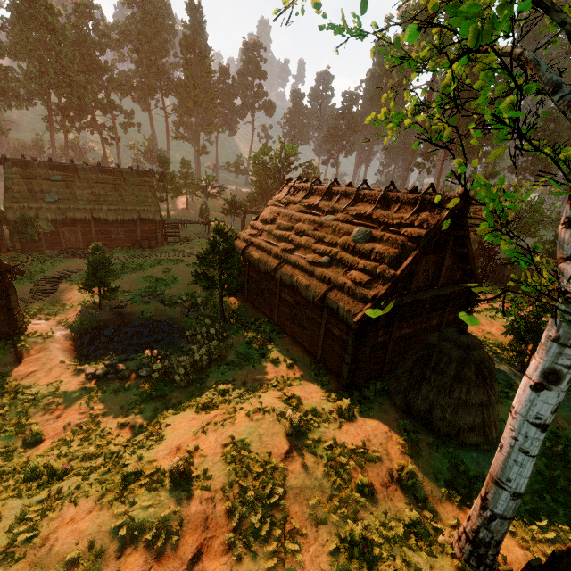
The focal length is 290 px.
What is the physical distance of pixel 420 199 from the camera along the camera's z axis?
11.9m

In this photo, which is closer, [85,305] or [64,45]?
[85,305]

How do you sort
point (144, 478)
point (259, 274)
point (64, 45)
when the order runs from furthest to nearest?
1. point (64, 45)
2. point (259, 274)
3. point (144, 478)

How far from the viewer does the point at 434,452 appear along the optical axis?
8.46m

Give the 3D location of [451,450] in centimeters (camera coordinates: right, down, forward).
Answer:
(499, 494, 856)

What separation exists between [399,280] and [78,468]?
1147 centimetres

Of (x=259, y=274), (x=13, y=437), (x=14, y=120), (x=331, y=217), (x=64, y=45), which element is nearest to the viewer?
(x=13, y=437)

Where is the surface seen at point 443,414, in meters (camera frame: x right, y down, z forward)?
(4.95, 4.03, 8.92)

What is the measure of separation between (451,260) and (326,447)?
33.7 feet

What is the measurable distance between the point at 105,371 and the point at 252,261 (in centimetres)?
930

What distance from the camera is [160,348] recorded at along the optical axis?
1602 centimetres

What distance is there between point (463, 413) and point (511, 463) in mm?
4169

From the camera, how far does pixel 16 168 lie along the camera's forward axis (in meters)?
26.1

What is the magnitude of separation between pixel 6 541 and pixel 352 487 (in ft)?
24.4

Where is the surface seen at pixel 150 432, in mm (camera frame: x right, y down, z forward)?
(-4339, 4711, 9164)

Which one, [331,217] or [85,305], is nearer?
[331,217]

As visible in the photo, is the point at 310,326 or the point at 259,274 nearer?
the point at 310,326

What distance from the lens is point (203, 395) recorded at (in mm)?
11523

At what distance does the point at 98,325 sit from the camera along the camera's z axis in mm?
17672

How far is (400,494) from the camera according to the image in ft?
23.6

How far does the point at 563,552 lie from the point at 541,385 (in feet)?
10.8

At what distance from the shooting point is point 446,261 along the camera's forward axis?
42.4ft

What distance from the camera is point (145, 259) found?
26781 millimetres
